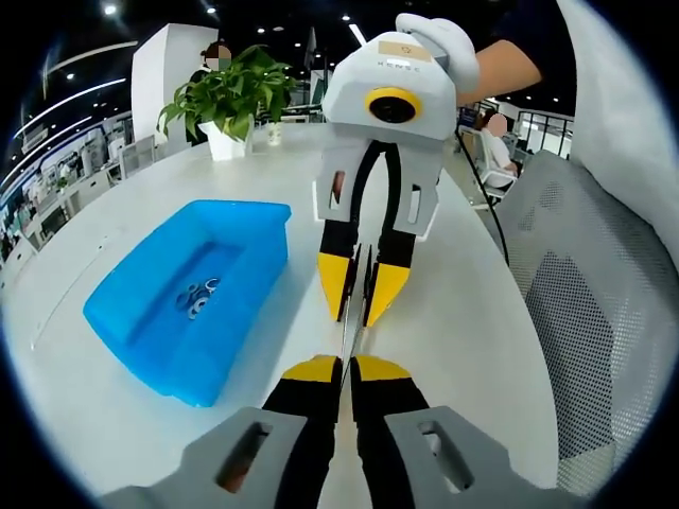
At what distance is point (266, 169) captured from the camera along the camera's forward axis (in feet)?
1.47

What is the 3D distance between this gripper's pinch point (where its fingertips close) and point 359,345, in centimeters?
2.9

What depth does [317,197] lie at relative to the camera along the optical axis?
0.14m

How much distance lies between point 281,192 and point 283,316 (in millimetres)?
240

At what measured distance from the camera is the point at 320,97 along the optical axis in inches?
61.16

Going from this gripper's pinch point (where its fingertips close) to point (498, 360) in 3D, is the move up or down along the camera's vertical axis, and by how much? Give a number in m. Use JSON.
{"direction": "down", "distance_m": 0.021}

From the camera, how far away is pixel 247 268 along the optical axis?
0.14 m

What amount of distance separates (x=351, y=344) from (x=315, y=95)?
198.7 cm

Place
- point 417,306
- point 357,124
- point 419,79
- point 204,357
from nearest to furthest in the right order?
point 419,79
point 204,357
point 357,124
point 417,306

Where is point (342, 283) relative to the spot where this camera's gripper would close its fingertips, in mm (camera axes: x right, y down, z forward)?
(-4, -40, 28)

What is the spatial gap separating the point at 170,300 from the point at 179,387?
11.8 centimetres

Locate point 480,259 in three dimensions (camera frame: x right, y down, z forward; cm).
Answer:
(15.7, 0.4, 22.4)

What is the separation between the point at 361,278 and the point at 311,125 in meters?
1.39

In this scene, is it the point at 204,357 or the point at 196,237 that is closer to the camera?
the point at 204,357

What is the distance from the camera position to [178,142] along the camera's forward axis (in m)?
2.08

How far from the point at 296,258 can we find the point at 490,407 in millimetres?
208

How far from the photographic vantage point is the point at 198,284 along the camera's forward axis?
169mm

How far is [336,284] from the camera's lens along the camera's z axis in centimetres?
14.5

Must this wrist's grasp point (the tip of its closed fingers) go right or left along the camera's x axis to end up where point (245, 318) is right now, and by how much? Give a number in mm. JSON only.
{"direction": "left", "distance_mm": 70}

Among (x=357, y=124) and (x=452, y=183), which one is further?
(x=452, y=183)

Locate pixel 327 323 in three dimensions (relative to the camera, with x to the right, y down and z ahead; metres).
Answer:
(-0.012, 0.049, 0.156)

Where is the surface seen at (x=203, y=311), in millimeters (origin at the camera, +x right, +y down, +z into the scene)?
(-71, 28, 95)

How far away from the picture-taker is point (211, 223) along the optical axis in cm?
20.7

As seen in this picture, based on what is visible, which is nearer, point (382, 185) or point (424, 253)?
point (424, 253)

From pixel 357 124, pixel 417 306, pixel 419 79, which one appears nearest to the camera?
pixel 419 79

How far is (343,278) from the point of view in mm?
143

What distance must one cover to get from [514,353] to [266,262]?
21.2 centimetres
